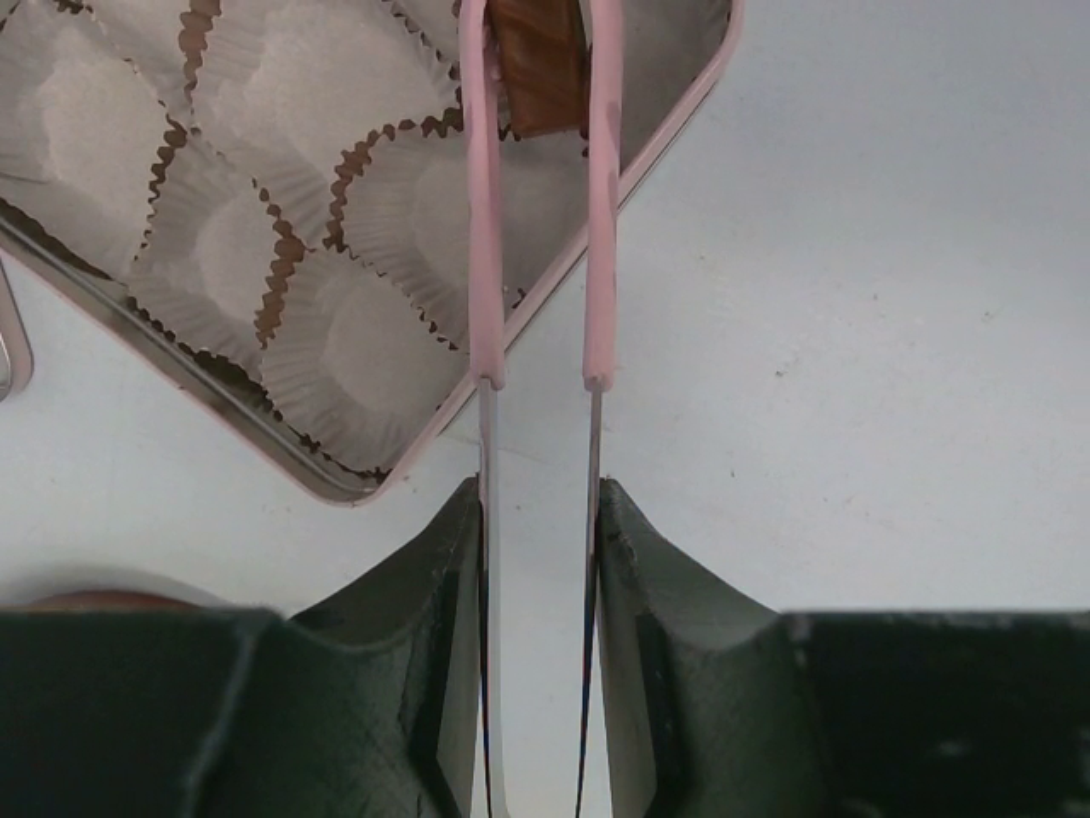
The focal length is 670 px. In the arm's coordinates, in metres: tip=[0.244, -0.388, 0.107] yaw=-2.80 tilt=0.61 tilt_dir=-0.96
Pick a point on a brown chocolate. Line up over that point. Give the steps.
Brown chocolate: pixel (539, 33)
Going straight down, the gripper lands at: (593, 389)
Error right in the image ≈ -0.006 m
Error up in the image ≈ 0.100 m
Image right, in the arm's axes = (cos(yaw), sin(yaw)) = (cos(-2.80), sin(-2.80)) = (-0.942, -0.335)
Image up, in the arm's axes = (-sin(yaw), cos(yaw)) = (0.335, -0.942)
Move = error right × image right + error up × image up = -0.006 × (-0.942, -0.335) + 0.100 × (0.335, -0.942) = (0.039, -0.092) m
Target = tip + move = (0.244, -0.388) + (0.039, -0.092) = (0.283, -0.480) m
Length of the move = √(0.039² + (-0.092)²) = 0.100 m
Already lined up (within 0.02 m)? 0.100 ≥ 0.02, so no
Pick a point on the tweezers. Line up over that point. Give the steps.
Tweezers: pixel (603, 111)
Going straight down, the gripper lands at: (593, 389)
Error right in the image ≈ 0.011 m
Error up in the image ≈ 0.080 m
Image right, in the arm's axes = (cos(yaw), sin(yaw)) = (cos(-2.80), sin(-2.80)) = (-0.942, -0.335)
Image up, in the arm's axes = (-sin(yaw), cos(yaw)) = (0.335, -0.942)
Move = error right × image right + error up × image up = 0.011 × (-0.942, -0.335) + 0.080 × (0.335, -0.942) = (0.016, -0.079) m
Target = tip + move = (0.244, -0.388) + (0.016, -0.079) = (0.260, -0.467) m
Length of the move = √(0.016² + (-0.079)²) = 0.081 m
Already lined up (within 0.02 m)? 0.081 ≥ 0.02, so no
